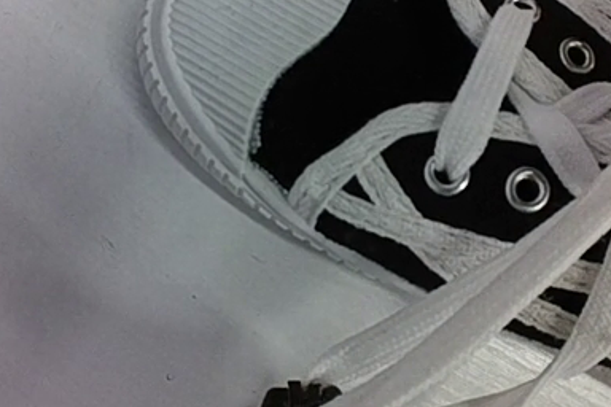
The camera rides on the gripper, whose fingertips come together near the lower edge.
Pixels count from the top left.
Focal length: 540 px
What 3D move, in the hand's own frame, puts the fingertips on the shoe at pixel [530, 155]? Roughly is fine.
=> 4 cm to the right, 4 cm up, 2 cm forward
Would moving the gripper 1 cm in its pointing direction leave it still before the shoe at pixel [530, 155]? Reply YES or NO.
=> YES
